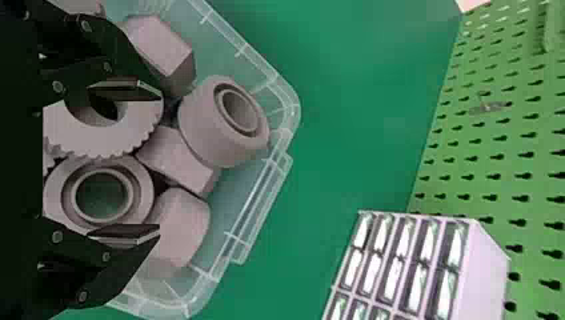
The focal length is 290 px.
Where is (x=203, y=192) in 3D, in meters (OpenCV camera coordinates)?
(-0.095, 0.035, 0.340)

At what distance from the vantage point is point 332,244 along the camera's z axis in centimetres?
56.1

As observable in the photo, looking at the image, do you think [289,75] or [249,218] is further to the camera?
[289,75]

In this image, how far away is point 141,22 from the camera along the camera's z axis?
0.305 metres

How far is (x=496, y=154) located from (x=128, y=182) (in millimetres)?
706

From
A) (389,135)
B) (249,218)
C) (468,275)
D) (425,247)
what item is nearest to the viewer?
(249,218)

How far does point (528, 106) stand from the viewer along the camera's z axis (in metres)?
0.630

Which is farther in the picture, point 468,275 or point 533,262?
point 533,262

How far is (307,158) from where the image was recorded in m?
0.542

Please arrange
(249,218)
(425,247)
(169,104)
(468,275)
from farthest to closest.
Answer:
(425,247), (468,275), (169,104), (249,218)

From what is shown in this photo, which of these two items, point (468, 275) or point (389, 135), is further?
point (389, 135)

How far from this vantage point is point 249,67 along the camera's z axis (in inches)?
13.07

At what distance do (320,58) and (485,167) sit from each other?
43.1 cm

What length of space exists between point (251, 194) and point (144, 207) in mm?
122

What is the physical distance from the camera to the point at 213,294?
0.421 m

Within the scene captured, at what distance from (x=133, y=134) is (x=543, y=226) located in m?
0.654

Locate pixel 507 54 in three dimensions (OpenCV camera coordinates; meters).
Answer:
(0.592, -0.288, 0.754)

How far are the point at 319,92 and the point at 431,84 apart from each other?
437 millimetres

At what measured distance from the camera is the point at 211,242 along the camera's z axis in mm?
311

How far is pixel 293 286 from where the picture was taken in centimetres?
50.2

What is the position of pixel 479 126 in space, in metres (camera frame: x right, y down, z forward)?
(0.479, -0.090, 0.699)

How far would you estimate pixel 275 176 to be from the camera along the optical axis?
0.331 metres

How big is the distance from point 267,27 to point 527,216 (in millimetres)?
581
